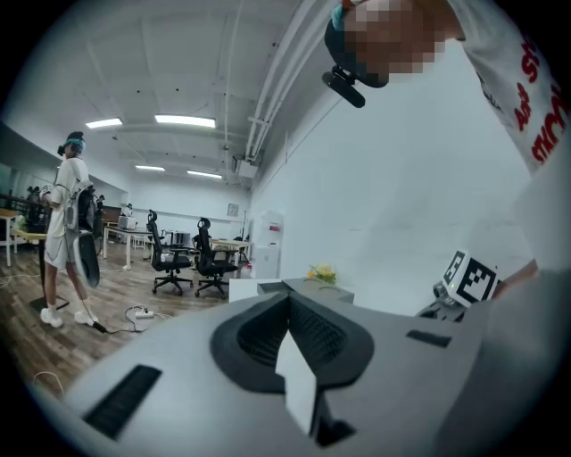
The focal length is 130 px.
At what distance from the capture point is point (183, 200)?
4.58 metres

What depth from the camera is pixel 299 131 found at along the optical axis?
160.4 centimetres

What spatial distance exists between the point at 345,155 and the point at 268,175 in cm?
237.0

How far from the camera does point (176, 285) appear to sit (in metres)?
1.60

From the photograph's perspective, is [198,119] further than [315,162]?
Yes

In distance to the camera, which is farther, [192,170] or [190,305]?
[192,170]

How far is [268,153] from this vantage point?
3245 millimetres

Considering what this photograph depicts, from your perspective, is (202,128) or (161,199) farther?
(161,199)

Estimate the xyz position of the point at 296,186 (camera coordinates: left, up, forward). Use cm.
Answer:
(-12.0, 48.0, 150.6)

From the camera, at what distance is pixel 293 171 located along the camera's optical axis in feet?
5.30

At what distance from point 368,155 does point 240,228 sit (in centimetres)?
545.7

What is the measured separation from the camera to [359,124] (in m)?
0.67

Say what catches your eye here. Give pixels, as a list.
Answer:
- person [59, 210]

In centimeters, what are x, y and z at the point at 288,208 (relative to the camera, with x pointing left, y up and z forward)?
(-3.0, 24.0, 165.2)

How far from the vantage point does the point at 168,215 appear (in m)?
4.34

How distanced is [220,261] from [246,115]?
3.19m

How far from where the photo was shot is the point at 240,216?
5.53 m

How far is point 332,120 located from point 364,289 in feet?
4.17
